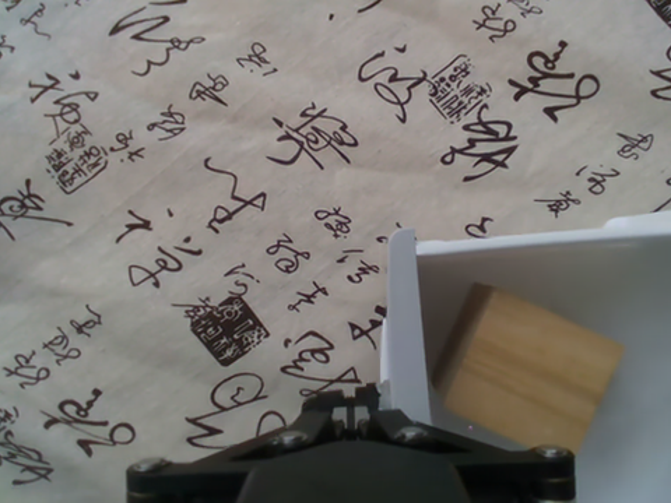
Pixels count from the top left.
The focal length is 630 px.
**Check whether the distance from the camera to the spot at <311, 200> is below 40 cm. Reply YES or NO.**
YES

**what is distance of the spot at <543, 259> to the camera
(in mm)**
~317 mm

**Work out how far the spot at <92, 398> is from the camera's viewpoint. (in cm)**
~33.5 cm

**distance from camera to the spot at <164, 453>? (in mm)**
~334 mm

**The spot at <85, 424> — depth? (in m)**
~0.334 m

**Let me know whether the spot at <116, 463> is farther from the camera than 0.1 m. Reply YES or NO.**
YES

